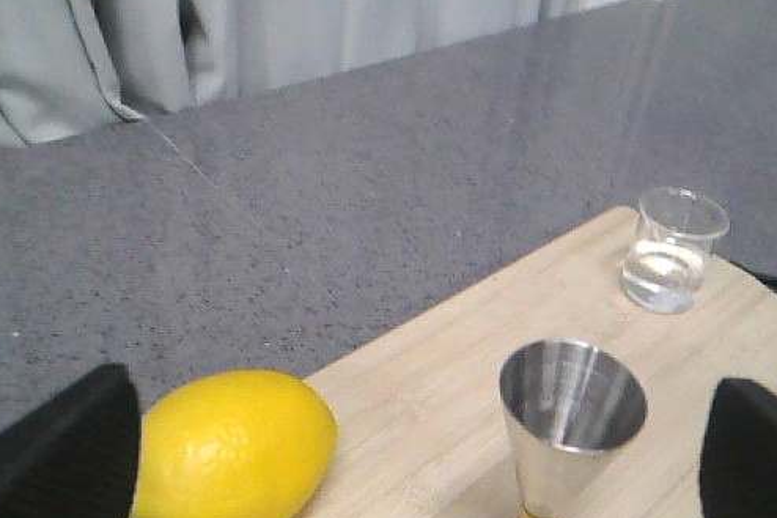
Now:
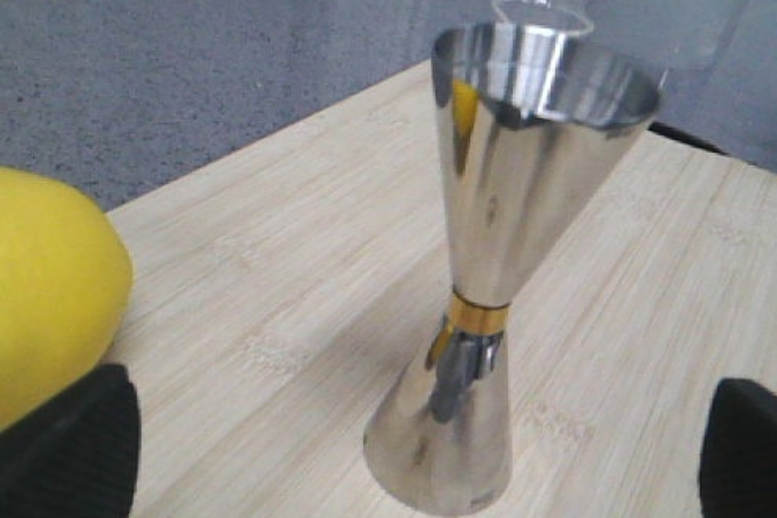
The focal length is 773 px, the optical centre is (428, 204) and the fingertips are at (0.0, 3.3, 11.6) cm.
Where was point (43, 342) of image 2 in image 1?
[279, 489]
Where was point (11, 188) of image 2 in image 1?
[265, 394]
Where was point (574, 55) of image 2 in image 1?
[595, 385]
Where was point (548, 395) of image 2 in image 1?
out of view
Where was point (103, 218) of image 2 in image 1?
[320, 401]
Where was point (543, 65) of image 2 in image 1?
[572, 396]
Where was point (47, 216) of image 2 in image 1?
[289, 414]
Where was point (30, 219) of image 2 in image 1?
[275, 417]
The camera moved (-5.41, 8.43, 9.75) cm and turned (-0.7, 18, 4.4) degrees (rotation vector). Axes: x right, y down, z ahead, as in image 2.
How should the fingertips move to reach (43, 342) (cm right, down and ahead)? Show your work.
Match in image 1: (279, 489)
Lens distortion: small
Corrected for the turn = (279, 489) rotated by (0.7, -18, -4.4) degrees = (29, 532)
Shift in y = 532 − 342 = 190 px
Pixels from centre = 532 − 204 = 328 px
Depth = (focal length × move down − pixels from centre × move ahead) ÷ shift = (773 × 8.43 − 328 × 9.75) ÷ 190 = (6516.39 − 3198) ÷ 190 = 3318.39 ÷ 190 = 17.5 cm
Right of the camera = (x − centre x) × depth ÷ focal length = (43 − 428) × 17.5 ÷ 773 = -8.7 cm
Down from the camera = (y − centre y) × depth ÷ focal length = (342 − 204) × 17.5 ÷ 773 = 3.1 cm
From the fingertips = (right, down, depth) − fingertips = (-8.7, 3.1, 17.5) − (0.0, 3.3, 11.6) = (-8.7, -0.2, 5.9) cm
If I closed now, would that point be between the fingertips? no
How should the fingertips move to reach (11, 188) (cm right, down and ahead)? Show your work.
Match in image 1: (265, 394)
Lens distortion: small
Corrected for the turn = (265, 394) rotated by (0.7, -18, -4.4) degrees = (2, 430)
Shift in y = 430 − 188 = 242 px
Pixels from centre = 430 − 204 = 226 px
Depth = (focal length × move down − pixels from centre × move ahead) ÷ shift = (773 × 8.43 − 226 × 9.75) ÷ 242 = (6516.39 − 2203.5) ÷ 242 = 4312.89 ÷ 242 = 17.8 cm
Right of the camera ≈ -9.4 cm
Down from the camera ≈ -0.4 cm
From the fingertips = (right, down, depth) − fingertips = (-9.4, -0.4, 17.8) − (0.0, 3.3, 11.6) = (-9.4, -3.7, 6.2) cm
If I closed now, would that point be between the fingertips? no
